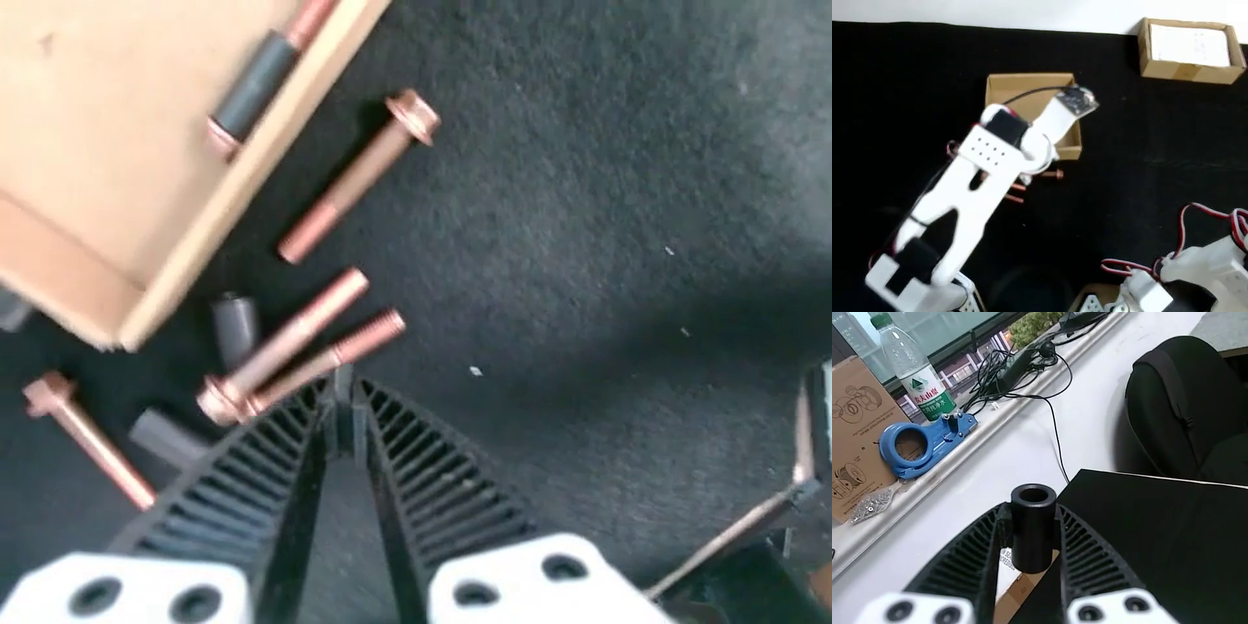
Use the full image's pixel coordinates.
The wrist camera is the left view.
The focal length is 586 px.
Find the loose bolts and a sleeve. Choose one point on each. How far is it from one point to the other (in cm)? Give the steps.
Loose bolts: at (354, 181), depth ≈ 20.2 cm
Sleeve: at (238, 329), depth ≈ 21.8 cm
Difference in the image plane ≈ 6.8 cm
Depth difference = 21.8 - 20.2 = 1.6 cm
Straight-line distance = √(difference in the image plane² + depth difference²) = √(6.8² + 1.6²) = 7.0 cm
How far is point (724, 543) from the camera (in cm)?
23.5
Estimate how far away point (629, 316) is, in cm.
21.6
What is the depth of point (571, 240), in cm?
21.2
